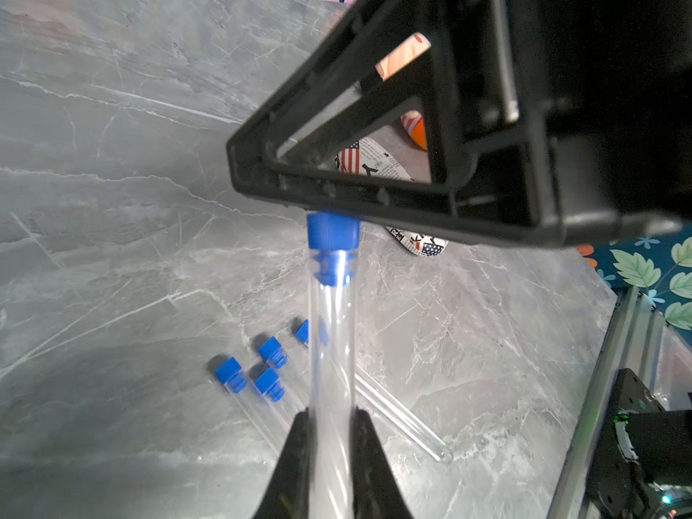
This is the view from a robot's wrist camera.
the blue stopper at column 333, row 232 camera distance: 81 millimeters
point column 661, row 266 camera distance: 496 millimeters
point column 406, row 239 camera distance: 320 millimeters
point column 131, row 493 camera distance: 159 millimeters
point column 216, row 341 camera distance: 212 millimeters
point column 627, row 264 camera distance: 525 millimeters
